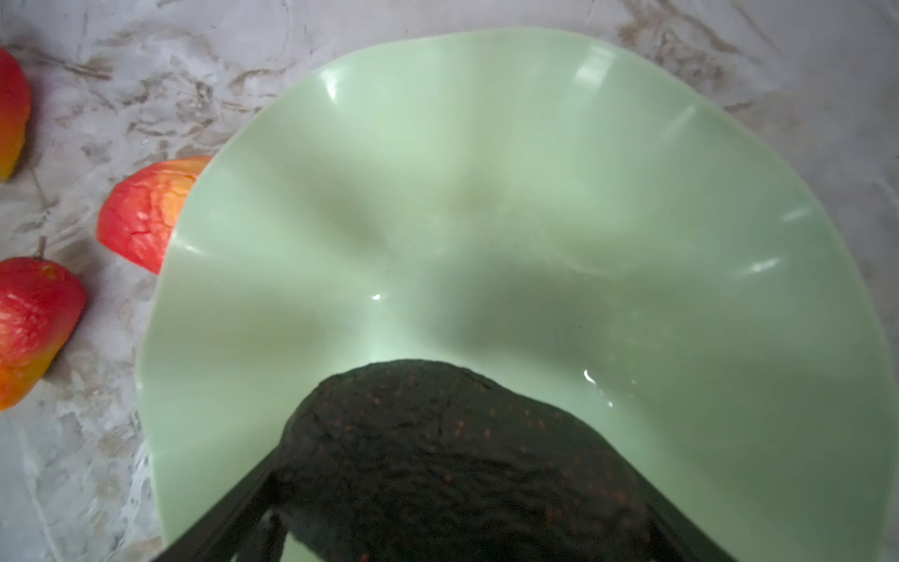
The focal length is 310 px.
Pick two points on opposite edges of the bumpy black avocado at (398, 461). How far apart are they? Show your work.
True span ≈ 7.6 cm
Edges: (274, 461), (623, 461)
Apparent span = 623 - 274 = 349 px
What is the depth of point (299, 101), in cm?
10.1
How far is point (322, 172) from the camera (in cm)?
11.2
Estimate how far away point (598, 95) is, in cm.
9.0
